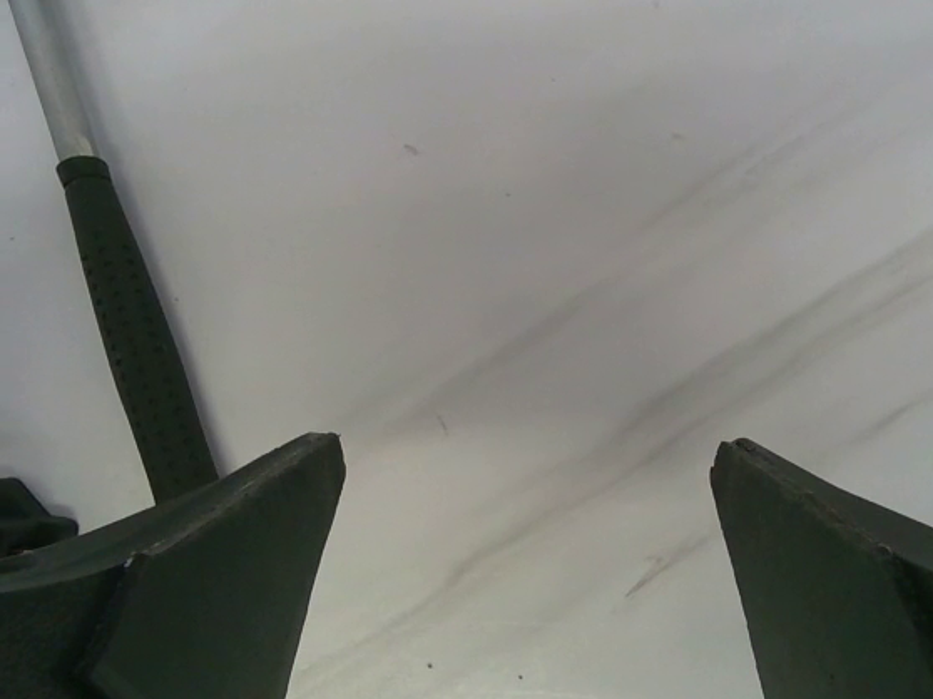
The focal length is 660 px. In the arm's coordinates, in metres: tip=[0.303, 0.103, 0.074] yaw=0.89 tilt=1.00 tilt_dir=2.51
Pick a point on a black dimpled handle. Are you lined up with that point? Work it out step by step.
Black dimpled handle: at (139, 343)
Going straight down, the gripper lands at: (537, 452)
Offset right in the image: about -0.124 m
Offset up in the image: about 0.034 m
Image right, in the arm's axes = (cos(yaw), sin(yaw)) = (cos(0.89), sin(0.89)) = (0.629, 0.777)
Image up, in the arm's axes = (-sin(yaw), cos(yaw)) = (-0.777, 0.629)
Move = offset right * image right + offset up * image up = -0.124 * (0.629, 0.777) + 0.034 * (-0.777, 0.629) = (-0.104, -0.075) m
Goal = tip + move = (0.303, 0.103) + (-0.104, -0.075) = (0.199, 0.028) m
Length of the move = sqrt((-0.104)^2 + (-0.075)^2) = 0.128 m
Lined up (within 0.02 m)? 0.128 >= 0.02, so no
